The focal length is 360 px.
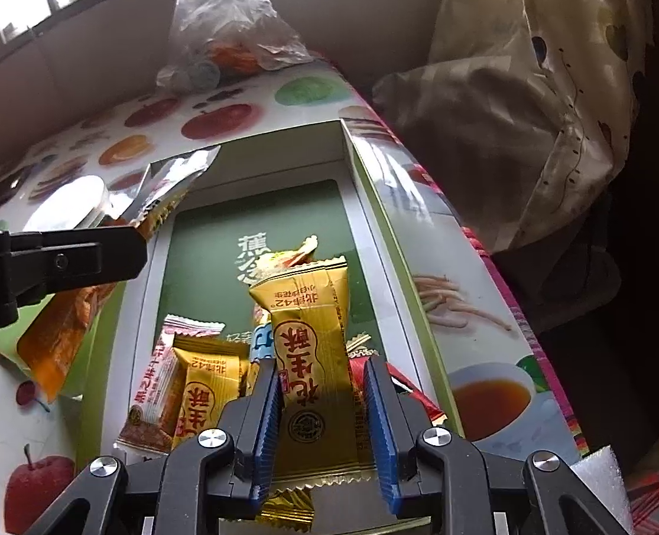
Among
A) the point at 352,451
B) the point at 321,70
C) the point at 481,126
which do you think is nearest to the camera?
the point at 352,451

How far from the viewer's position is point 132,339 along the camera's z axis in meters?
0.18

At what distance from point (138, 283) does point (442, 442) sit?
7.71 inches

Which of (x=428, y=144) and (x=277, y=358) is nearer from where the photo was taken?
(x=277, y=358)

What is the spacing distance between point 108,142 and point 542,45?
586 millimetres

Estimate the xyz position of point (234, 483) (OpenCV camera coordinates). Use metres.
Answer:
(-0.020, 0.046, 0.066)

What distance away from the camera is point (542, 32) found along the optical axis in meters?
0.35

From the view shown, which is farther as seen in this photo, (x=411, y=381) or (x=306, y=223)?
(x=306, y=223)

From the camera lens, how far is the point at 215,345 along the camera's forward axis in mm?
153

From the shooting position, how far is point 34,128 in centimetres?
48.8

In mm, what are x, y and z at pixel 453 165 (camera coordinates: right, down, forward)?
(191, -157, 524)

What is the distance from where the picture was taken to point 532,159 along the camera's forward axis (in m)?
0.45

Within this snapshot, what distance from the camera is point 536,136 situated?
44.1cm

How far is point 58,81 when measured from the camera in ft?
1.50

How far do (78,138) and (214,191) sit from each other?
379 millimetres

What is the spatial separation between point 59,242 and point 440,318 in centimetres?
16.1

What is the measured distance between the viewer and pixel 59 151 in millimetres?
421

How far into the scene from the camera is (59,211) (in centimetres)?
18.0

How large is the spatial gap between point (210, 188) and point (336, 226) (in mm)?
105

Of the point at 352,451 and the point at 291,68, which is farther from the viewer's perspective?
the point at 291,68

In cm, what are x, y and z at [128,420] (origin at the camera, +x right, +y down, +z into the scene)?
(-8.9, 6.8, 13.4)

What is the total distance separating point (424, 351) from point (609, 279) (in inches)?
24.63

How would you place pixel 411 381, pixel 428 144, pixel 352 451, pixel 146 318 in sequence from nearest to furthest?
pixel 352 451
pixel 411 381
pixel 146 318
pixel 428 144
